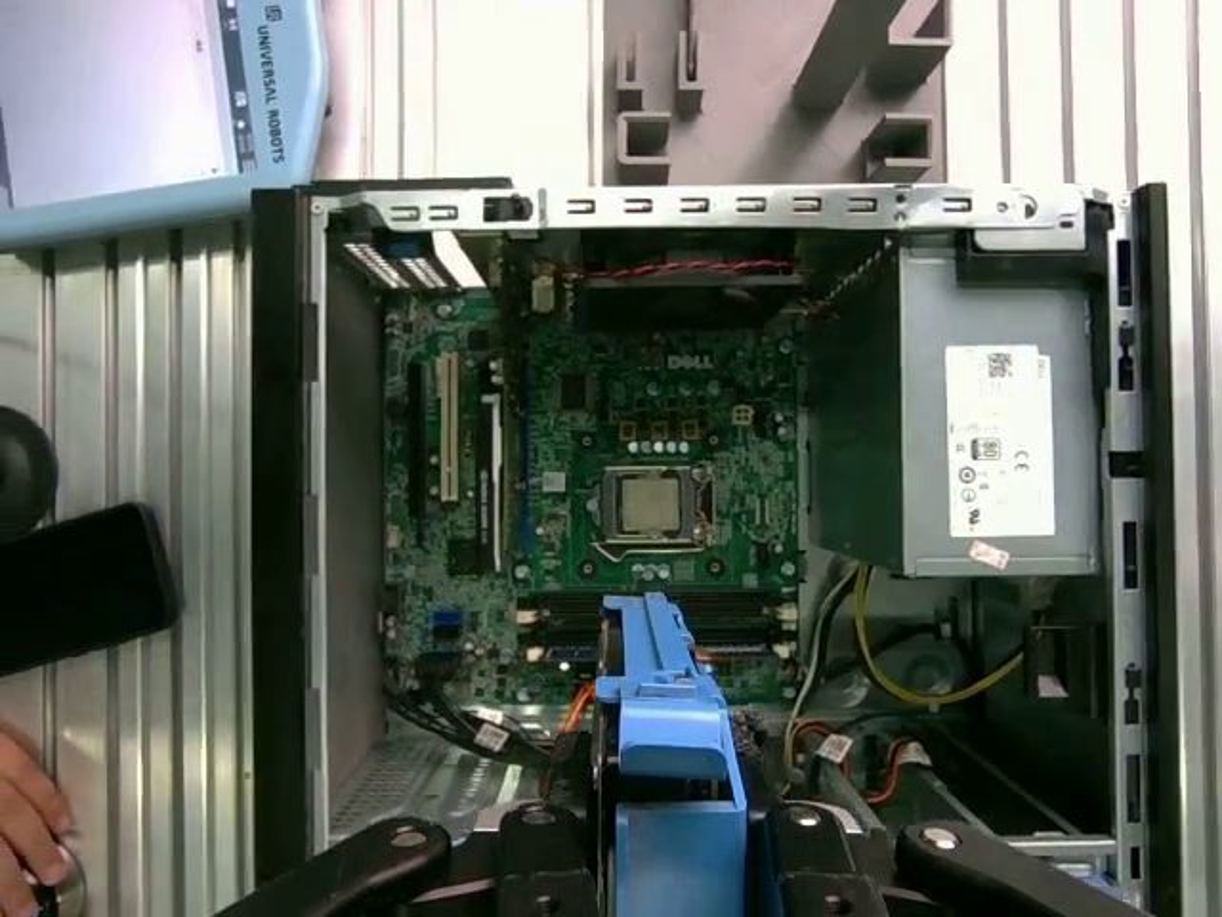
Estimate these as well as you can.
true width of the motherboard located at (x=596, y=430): 24.5 centimetres
